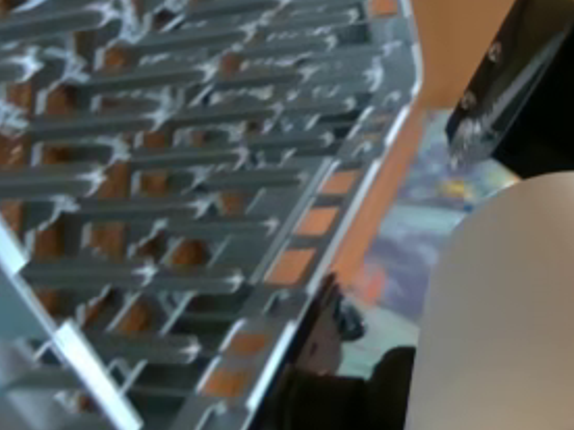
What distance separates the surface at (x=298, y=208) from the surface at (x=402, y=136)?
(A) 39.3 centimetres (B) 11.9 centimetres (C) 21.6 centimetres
A

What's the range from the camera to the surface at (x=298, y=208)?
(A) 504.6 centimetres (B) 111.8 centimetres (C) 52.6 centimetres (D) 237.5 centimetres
C

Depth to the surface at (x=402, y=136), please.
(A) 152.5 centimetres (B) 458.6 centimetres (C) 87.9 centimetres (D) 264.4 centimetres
C

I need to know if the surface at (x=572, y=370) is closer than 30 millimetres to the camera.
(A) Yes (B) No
B

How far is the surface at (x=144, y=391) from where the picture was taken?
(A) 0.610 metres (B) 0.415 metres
B

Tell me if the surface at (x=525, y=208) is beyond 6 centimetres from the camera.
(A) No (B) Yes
B

